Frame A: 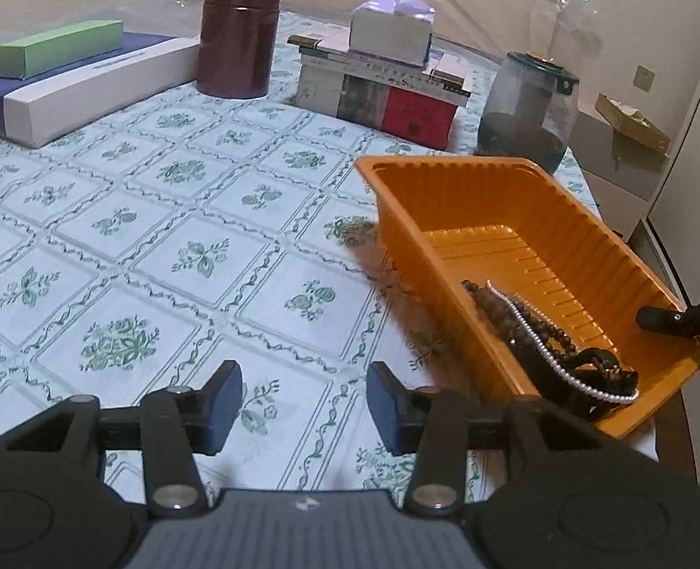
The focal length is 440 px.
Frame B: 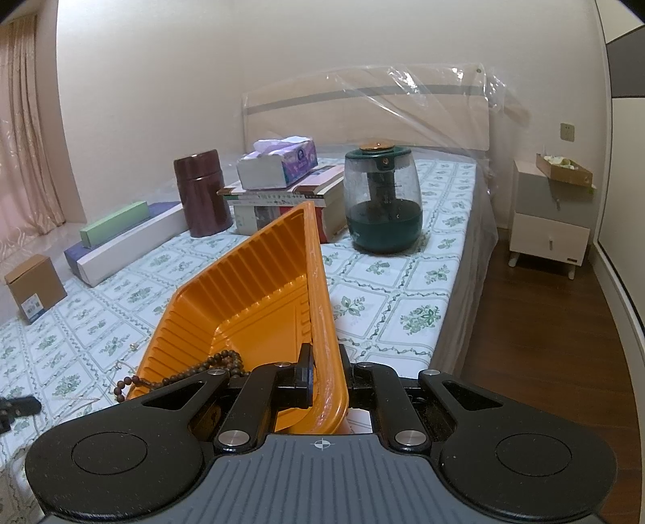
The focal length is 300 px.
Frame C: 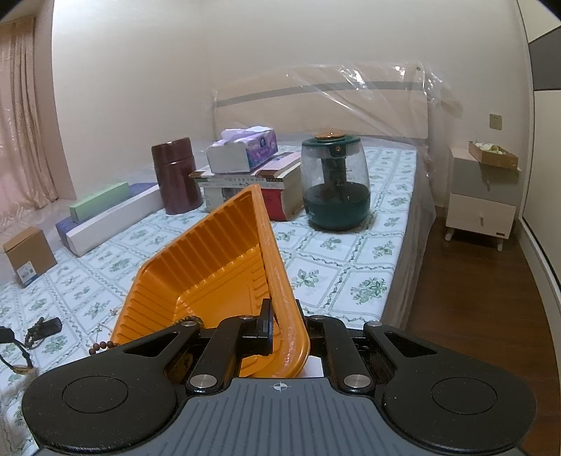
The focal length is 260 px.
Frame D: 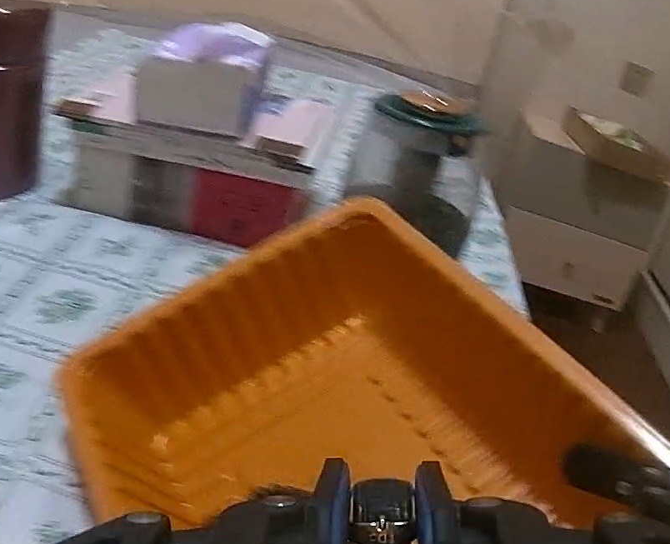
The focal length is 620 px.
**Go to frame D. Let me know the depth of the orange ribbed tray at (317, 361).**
Estimated at 37.2 cm.

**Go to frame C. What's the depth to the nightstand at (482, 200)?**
102.5 cm or so.

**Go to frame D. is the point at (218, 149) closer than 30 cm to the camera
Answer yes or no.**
No

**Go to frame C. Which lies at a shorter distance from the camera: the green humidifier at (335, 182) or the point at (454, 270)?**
The green humidifier at (335, 182) is closer.

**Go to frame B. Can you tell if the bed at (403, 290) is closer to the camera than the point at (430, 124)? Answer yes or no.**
Yes

